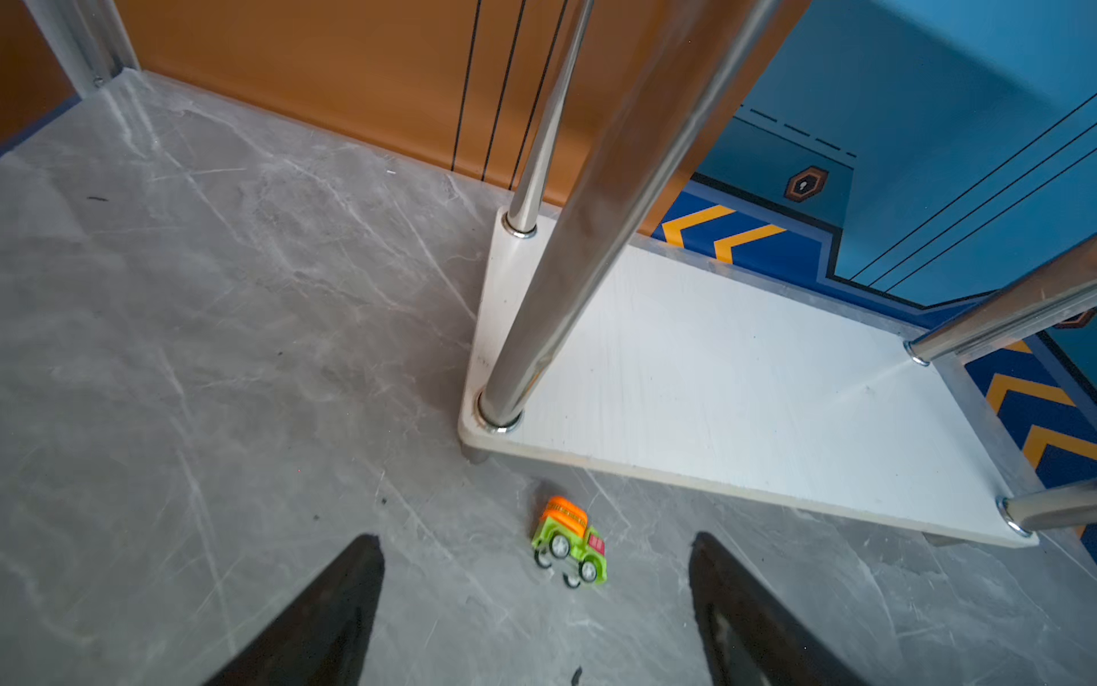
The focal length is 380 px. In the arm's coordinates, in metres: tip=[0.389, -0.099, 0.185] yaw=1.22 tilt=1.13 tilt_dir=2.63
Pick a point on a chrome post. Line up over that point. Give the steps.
Chrome post: at (570, 249)
Spot straight below the gripper: (433, 607)
Gap right in the image ~ 0.006 m
Gap up in the image ~ 0.082 m
Image right, in the arm's axes = (cos(yaw), sin(yaw)) = (cos(1.22), sin(1.22)) = (0.344, 0.939)
Image up, in the arm's axes = (-sin(yaw), cos(yaw)) = (-0.939, 0.344)
Move = gap right * image right + gap up * image up = 0.006 * (0.344, 0.939) + 0.082 * (-0.939, 0.344) = (-0.075, 0.034) m
Goal = tip + move = (0.389, -0.099) + (-0.075, 0.034) = (0.314, -0.065) m
Distance to move = sqrt((-0.075)**2 + 0.034**2) = 0.082 m
Already lined up (within 0.02 m)? 0.082 >= 0.02, so no
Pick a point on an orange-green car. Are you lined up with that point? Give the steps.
Orange-green car: at (569, 542)
Spot straight below the gripper: (433, 607)
Gap right in the image ~ 0.076 m
Gap up in the image ~ 0.031 m
Image right, in the arm's axes = (cos(yaw), sin(yaw)) = (cos(1.22), sin(1.22)) = (0.344, 0.939)
Image up, in the arm's axes = (-sin(yaw), cos(yaw)) = (-0.939, 0.344)
Move = gap right * image right + gap up * image up = 0.076 * (0.344, 0.939) + 0.031 * (-0.939, 0.344) = (-0.003, 0.082) m
Goal = tip + move = (0.389, -0.099) + (-0.003, 0.082) = (0.386, -0.017) m
Distance to move = sqrt((-0.003)**2 + 0.082**2) = 0.082 m
Lined up (within 0.02 m)? 0.082 >= 0.02, so no
